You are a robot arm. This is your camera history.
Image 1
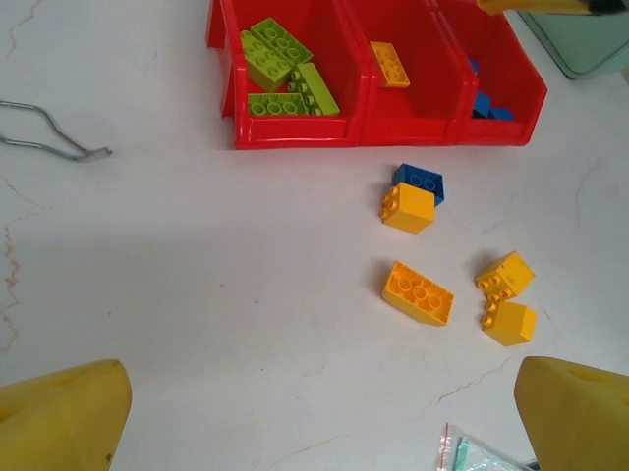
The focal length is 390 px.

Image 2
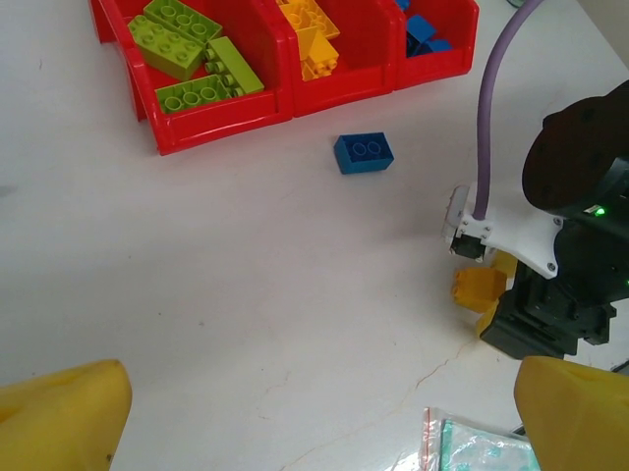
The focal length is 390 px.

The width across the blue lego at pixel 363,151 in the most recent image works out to 3.7cm.
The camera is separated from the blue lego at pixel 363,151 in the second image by 35.8cm.
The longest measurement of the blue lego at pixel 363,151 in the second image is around 5.4cm.
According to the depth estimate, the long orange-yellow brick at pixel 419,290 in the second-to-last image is 34.0cm from the camera.
